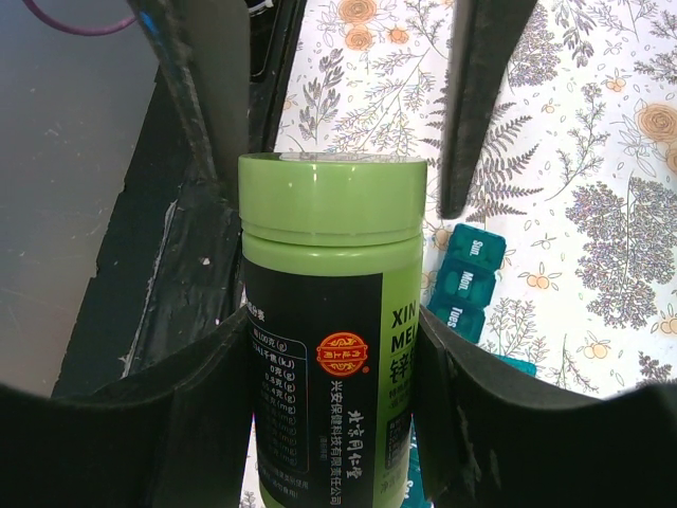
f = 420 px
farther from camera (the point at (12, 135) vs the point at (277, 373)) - The point at (12, 135)
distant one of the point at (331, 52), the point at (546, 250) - The point at (331, 52)
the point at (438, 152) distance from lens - 360 millimeters
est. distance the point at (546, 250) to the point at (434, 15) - 263 millimeters
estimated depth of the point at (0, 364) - 326 millimeters
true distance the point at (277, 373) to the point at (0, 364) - 340 millimeters
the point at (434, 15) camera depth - 414 millimeters
